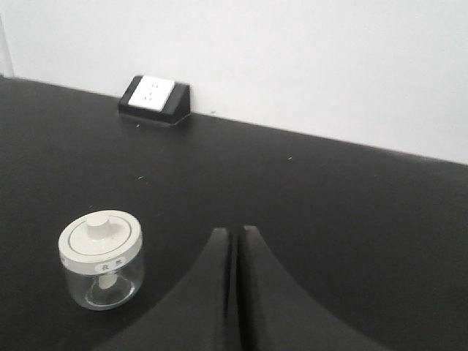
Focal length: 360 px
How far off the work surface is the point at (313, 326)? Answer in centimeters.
about 28.0 cm

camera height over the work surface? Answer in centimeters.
about 34.1 cm

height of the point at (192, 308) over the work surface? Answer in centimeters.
about 27.8 cm

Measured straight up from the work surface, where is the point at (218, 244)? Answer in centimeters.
about 26.7 cm

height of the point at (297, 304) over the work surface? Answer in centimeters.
about 27.8 cm

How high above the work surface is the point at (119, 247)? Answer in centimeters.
about 8.0 cm

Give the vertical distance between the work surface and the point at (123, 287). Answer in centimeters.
about 3.2 cm

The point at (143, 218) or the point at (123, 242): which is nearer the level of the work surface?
the point at (143, 218)

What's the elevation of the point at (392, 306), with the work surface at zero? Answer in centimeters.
about 0.0 cm

